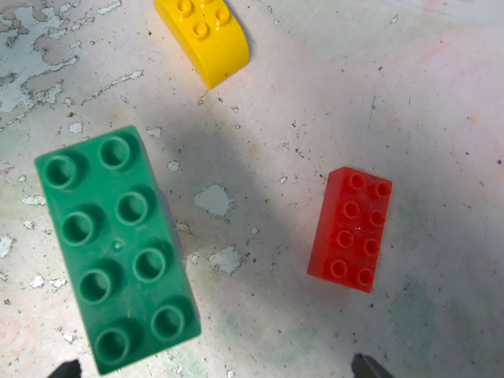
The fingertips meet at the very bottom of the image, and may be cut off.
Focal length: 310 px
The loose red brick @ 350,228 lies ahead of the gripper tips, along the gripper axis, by 9 cm.
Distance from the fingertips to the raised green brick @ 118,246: 5 cm.
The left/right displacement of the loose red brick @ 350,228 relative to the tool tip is 8 cm to the right.
